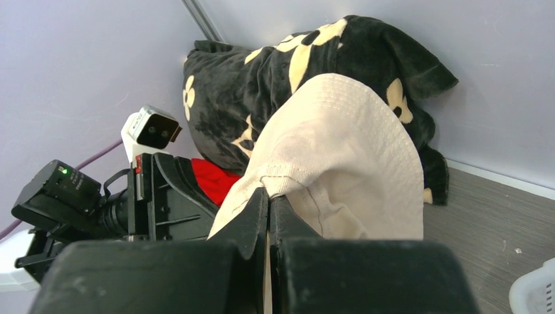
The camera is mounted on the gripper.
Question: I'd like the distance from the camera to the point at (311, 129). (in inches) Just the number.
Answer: 7.0

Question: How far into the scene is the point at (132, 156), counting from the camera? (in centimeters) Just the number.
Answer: 30.5

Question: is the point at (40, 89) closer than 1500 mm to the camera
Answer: Yes

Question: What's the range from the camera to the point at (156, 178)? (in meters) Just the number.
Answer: 0.296

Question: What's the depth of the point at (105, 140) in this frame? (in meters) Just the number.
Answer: 0.734

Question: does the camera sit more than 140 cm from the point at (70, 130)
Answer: No

